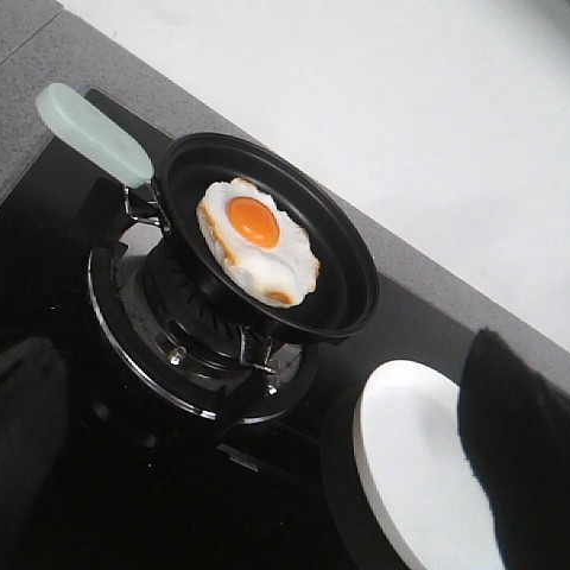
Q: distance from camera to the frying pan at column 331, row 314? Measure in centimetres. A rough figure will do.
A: 38 centimetres
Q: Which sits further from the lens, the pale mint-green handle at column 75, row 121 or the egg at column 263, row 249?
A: the egg
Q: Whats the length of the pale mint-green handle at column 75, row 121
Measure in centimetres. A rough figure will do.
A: 6 centimetres
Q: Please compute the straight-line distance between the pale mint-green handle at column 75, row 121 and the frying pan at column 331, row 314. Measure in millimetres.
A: 196 millimetres
